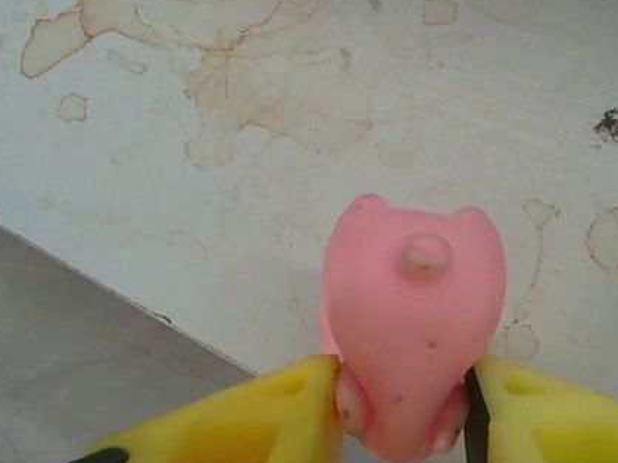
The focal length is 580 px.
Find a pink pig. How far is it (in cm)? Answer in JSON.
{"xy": [412, 277], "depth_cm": 7.9}
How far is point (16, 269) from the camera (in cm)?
50.0
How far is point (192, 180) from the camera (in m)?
0.129
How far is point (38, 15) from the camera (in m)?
0.145
